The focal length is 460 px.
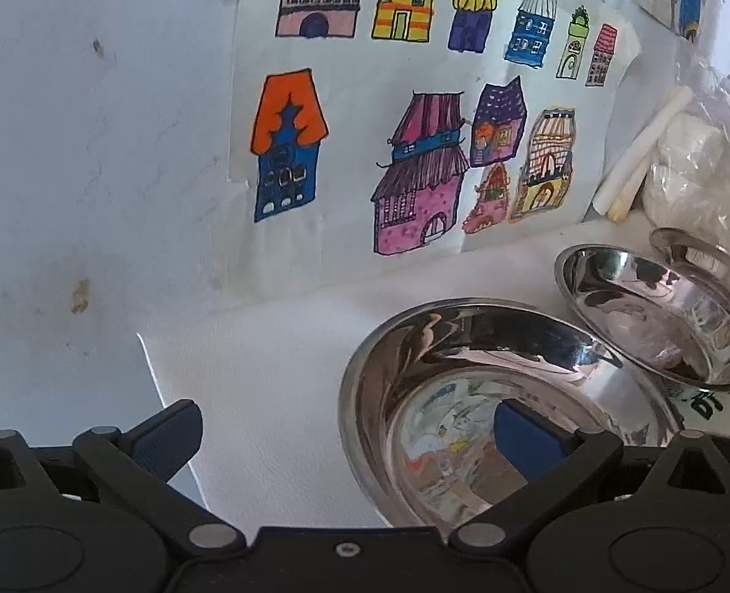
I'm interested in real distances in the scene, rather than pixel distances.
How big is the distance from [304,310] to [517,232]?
8.41 inches

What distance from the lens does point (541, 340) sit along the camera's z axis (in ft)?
0.76

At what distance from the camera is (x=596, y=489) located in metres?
0.07

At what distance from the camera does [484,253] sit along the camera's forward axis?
1.172 feet

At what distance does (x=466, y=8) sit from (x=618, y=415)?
249mm

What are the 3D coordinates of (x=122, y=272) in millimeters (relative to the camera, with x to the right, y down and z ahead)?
(-125, -12, 213)

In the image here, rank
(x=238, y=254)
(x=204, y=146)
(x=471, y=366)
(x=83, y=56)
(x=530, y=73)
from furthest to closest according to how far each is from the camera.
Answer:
(x=530, y=73) → (x=238, y=254) → (x=471, y=366) → (x=204, y=146) → (x=83, y=56)

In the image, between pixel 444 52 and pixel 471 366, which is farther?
pixel 444 52

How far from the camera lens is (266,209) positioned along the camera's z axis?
244 millimetres

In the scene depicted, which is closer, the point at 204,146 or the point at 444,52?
the point at 204,146

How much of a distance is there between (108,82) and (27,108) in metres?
0.04

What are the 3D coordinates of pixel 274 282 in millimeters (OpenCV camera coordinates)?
(-54, -9, 271)

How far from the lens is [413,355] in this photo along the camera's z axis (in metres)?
0.22

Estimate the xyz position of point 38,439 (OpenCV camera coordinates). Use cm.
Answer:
(-20.7, 9.2, 22.6)

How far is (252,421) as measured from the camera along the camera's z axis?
7.85 inches

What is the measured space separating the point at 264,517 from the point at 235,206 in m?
0.15

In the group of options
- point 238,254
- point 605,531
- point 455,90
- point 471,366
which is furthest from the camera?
point 455,90

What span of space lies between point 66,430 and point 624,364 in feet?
1.08

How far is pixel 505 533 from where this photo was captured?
59 millimetres

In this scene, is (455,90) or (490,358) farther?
(455,90)

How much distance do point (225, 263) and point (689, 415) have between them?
0.973 ft

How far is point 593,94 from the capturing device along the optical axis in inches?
14.09

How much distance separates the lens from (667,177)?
430 mm
